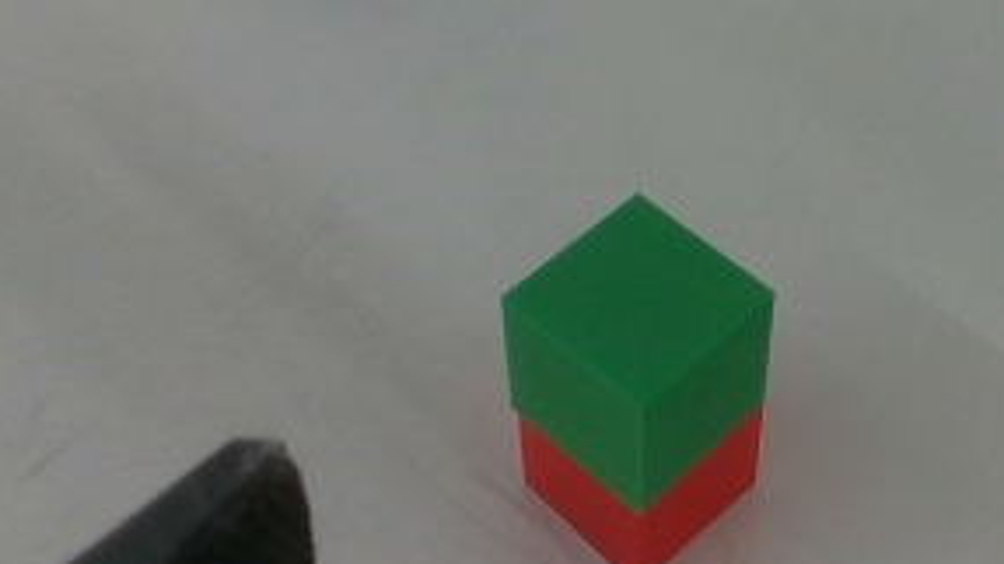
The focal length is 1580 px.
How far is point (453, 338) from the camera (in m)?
0.521
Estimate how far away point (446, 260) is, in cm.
54.2
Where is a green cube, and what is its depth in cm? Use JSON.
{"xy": [634, 320], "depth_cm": 40.4}
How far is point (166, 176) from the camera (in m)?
0.558
